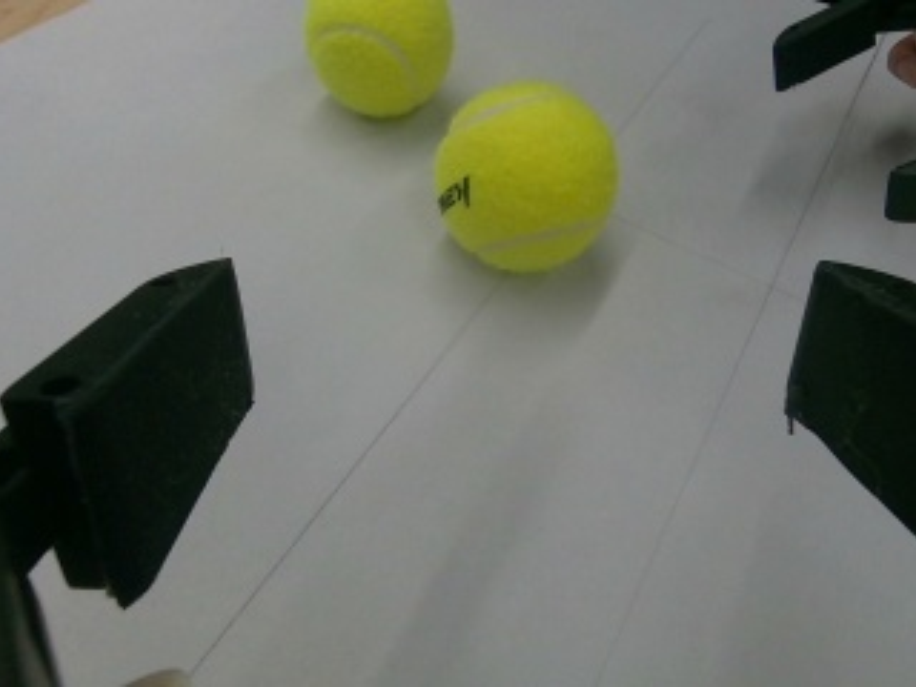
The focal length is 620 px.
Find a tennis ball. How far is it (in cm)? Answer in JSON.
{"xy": [525, 158], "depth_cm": 19.8}
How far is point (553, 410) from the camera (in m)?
0.21
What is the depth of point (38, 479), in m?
0.06
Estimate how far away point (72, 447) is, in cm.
6.2
